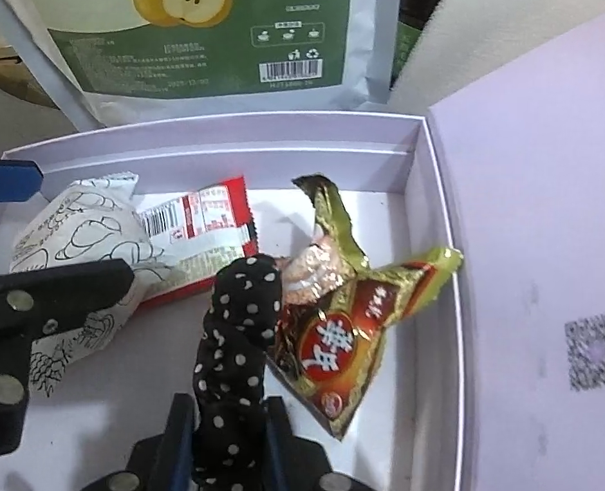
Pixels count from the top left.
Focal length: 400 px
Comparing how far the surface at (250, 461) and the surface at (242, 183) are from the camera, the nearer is the surface at (250, 461).
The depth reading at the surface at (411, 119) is 0.172 m.
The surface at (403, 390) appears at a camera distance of 0.162 m.
